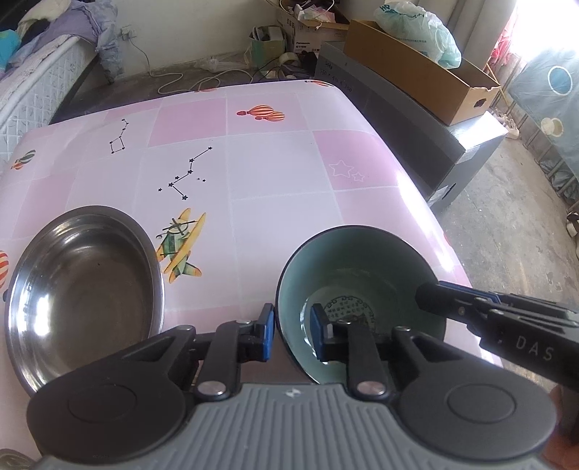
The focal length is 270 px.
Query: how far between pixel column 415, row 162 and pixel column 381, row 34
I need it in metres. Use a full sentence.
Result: The distance from pixel column 415, row 162 to pixel column 381, row 34 is 0.357 metres.
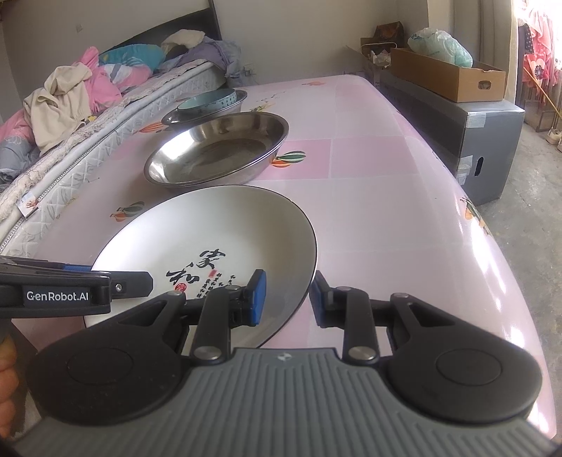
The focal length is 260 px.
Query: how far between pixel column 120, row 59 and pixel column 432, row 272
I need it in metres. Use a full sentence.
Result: The distance from pixel column 120, row 59 to pixel column 432, row 272 is 2.028 metres.
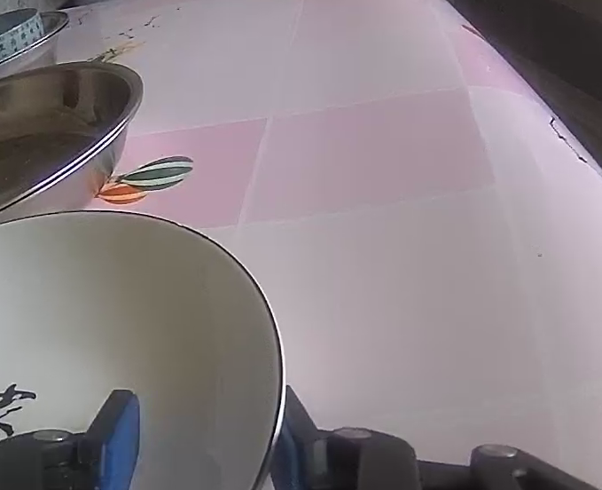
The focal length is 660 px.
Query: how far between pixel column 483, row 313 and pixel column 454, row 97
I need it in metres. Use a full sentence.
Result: The distance from pixel column 483, row 313 to pixel column 454, row 97 is 0.157 metres.
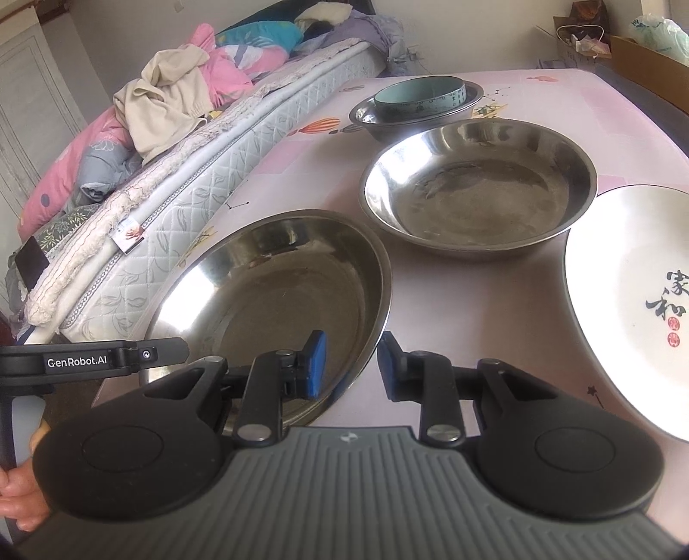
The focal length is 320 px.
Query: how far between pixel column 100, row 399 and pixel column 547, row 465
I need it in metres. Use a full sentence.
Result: The distance from pixel column 100, row 399 to pixel column 547, row 465 is 0.371 metres.
